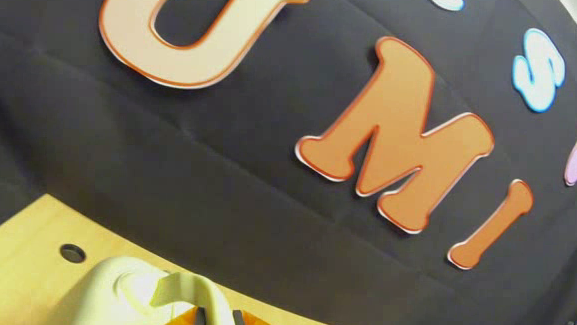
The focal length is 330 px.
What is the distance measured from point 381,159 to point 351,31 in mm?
283

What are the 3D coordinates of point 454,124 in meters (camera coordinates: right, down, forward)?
(0.362, -0.094, 0.622)

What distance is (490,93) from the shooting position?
0.63 m

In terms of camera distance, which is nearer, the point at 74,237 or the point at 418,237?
the point at 74,237

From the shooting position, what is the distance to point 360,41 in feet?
1.80

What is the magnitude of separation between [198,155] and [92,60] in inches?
11.62

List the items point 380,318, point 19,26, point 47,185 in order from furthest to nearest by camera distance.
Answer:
point 380,318
point 47,185
point 19,26

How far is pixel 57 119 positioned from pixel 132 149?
7.04 inches

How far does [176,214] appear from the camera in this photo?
63.0 centimetres

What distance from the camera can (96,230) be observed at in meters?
0.62

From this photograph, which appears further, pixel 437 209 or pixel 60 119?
pixel 437 209

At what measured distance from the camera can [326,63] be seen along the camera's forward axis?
1.818 feet

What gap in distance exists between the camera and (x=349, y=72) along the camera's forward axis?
567 millimetres

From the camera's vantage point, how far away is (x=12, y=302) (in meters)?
0.30

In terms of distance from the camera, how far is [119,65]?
50.0 centimetres

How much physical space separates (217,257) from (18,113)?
0.58m

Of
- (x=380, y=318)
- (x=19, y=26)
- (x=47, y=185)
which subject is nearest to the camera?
(x=19, y=26)

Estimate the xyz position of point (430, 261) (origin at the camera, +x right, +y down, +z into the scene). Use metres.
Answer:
(0.388, 0.284, 0.754)

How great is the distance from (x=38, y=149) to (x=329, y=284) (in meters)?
0.78

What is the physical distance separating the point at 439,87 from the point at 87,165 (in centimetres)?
74.9

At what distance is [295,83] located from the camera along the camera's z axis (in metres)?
0.56

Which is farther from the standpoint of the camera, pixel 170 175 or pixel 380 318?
pixel 380 318

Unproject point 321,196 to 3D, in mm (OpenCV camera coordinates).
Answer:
(69, 78, 651)
